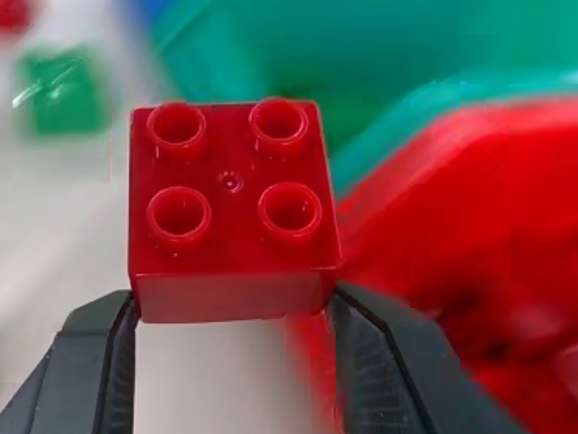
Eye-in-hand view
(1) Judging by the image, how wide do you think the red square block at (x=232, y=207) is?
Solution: About 3.2 centimetres, judging by the image.
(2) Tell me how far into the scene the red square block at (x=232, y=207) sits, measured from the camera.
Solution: The camera is 9.6 centimetres from the red square block at (x=232, y=207).
